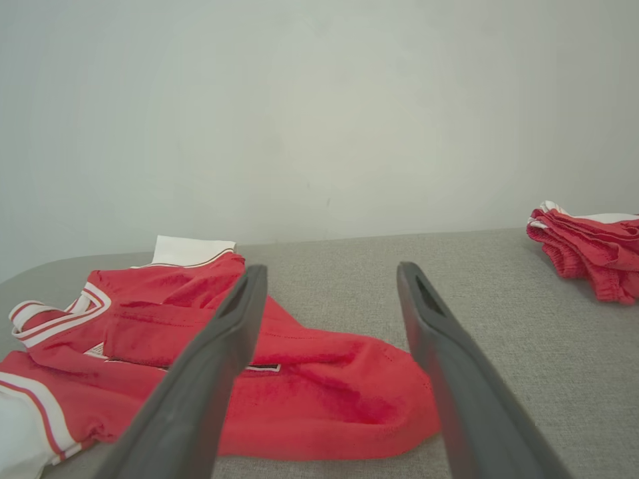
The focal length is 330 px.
straight-line distance the point at (x=62, y=454) to the garment at pixel (x=150, y=335): 10.1 cm
measured depth of the garment at pixel (x=150, y=335): 29.1 cm
viewer distance to the point at (x=113, y=404): 23.8 cm
viewer distance to the point at (x=211, y=180): 65.2 cm
estimated 3D distance, the point at (x=211, y=180) to the point at (x=314, y=72): 27.6 cm
d_depth(the point at (x=314, y=72), the point at (x=588, y=442)): 36.6 cm
